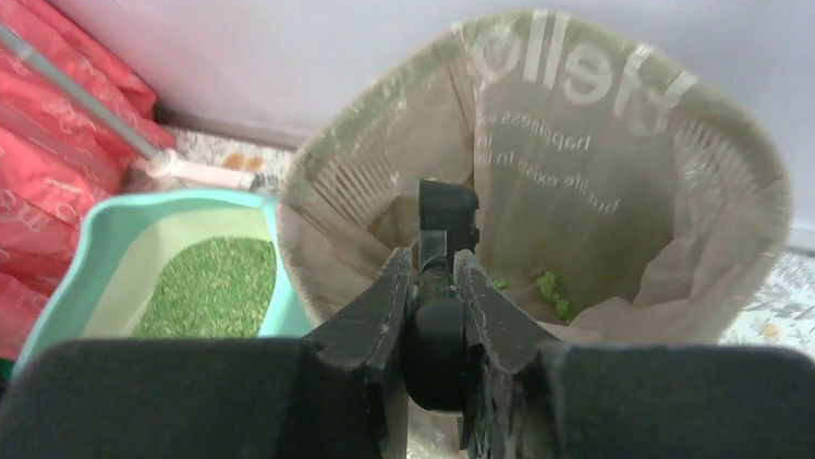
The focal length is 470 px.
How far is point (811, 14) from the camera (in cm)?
31.3
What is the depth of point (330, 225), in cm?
32.4
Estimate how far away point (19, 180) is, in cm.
55.9
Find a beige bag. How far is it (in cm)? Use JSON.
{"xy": [623, 170], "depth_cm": 31.8}
